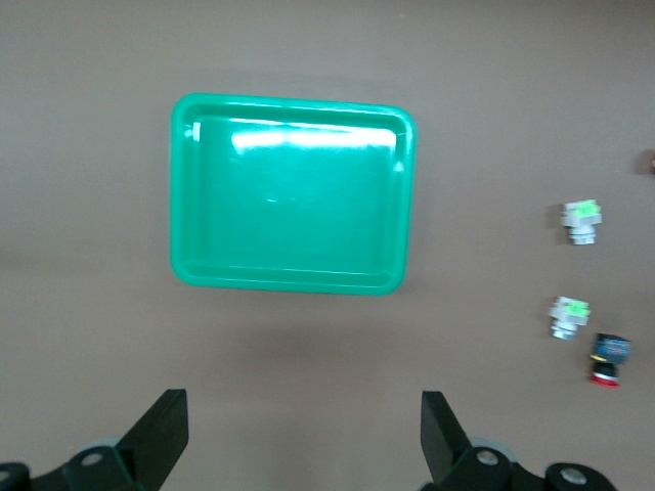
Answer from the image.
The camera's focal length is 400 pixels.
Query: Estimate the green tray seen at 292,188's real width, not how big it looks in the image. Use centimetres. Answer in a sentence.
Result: The green tray seen at 292,188 is roughly 33.3 cm across.
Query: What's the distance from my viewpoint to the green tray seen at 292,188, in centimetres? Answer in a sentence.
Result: The z-distance from the camera to the green tray seen at 292,188 is 57.6 cm.
